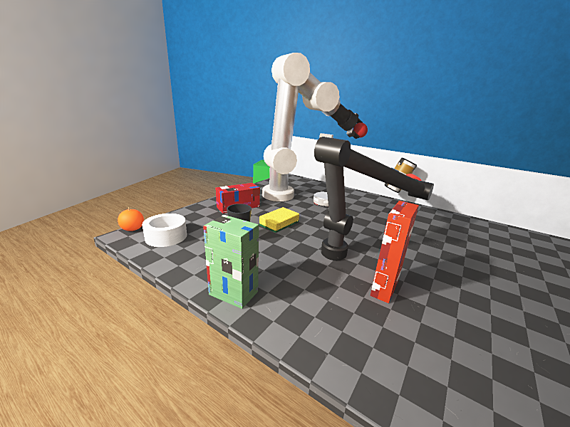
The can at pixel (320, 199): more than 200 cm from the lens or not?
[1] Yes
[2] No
2
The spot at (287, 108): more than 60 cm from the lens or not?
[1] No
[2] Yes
2
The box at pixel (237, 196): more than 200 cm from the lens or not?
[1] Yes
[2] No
2
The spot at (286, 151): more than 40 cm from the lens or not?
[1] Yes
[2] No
1
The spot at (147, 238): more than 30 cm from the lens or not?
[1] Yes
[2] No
1
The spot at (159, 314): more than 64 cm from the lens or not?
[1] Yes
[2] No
1
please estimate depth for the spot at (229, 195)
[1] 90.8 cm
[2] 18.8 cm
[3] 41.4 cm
1
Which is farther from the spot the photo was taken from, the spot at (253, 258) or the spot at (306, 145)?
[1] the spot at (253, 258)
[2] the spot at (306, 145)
2
